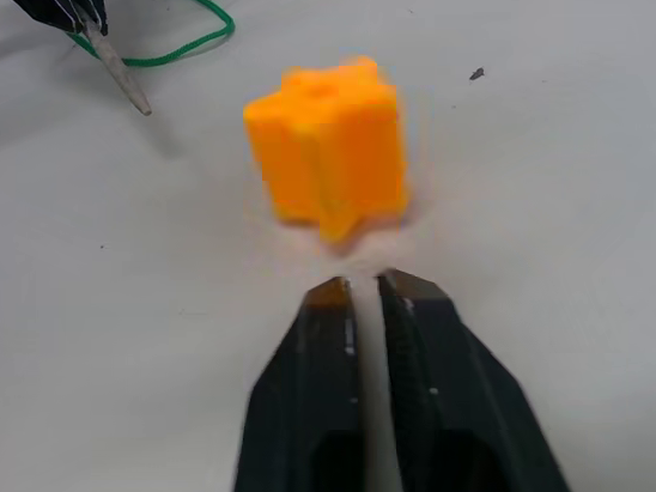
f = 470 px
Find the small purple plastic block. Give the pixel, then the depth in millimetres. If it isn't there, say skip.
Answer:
skip
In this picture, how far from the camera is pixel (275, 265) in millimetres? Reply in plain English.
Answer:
Its depth is about 110 mm.
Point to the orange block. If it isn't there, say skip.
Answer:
(328, 145)
